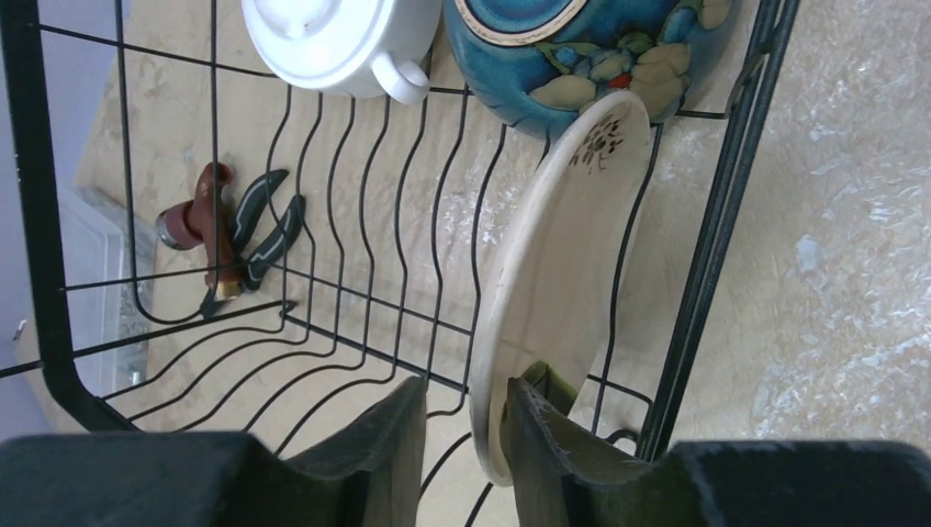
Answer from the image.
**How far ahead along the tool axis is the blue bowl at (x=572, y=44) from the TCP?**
8.6 centimeters

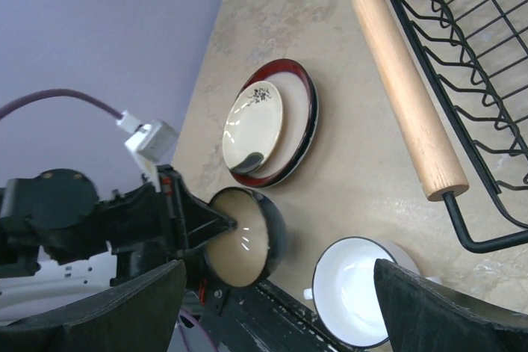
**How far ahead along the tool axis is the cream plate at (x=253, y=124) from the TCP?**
37.5 centimeters

